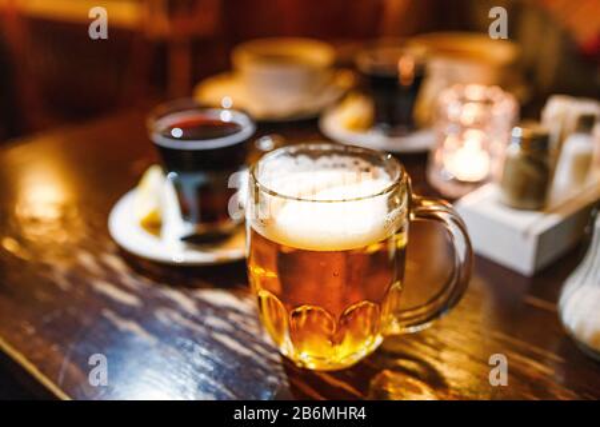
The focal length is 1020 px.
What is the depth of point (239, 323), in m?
0.704
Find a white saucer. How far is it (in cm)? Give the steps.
Location: (268, 108)
Edge pixels: (194, 95), (339, 98)
Size in pixels = sqrt((339 - 194)**2 + (98 - 95)**2) = 145 px
True size ~ 15.3 cm
Depth = focal length * true size / size in pixels = 1020 * 15.3 / 145 = 107.6 cm
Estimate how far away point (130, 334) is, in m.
0.696
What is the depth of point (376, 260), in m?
0.641
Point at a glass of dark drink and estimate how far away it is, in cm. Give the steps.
Location: (202, 162)
Edge pixels: (192, 100), (215, 236)
Size in pixels = sqrt((215 - 192)**2 + (236 - 100)**2) = 138 px
True size ~ 10.5 cm
Depth = focal length * true size / size in pixels = 1020 * 10.5 / 138 = 77.6 cm
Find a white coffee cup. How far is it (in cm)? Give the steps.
Location: (283, 68)
Edge pixels: (235, 68), (332, 64)
Size in pixels = sqrt((332 - 235)**2 + (68 - 64)**2) = 97 px
True size ~ 10.1 cm
Depth = focal length * true size / size in pixels = 1020 * 10.1 / 97 = 106.2 cm
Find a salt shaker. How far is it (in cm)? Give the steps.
Location: (527, 167)
Edge pixels: (522, 208), (532, 122)
Size in pixels = sqrt((532 - 522)**2 + (208 - 122)**2) = 87 px
True size ~ 6.4 cm
Depth = focal length * true size / size in pixels = 1020 * 6.4 / 87 = 75.0 cm
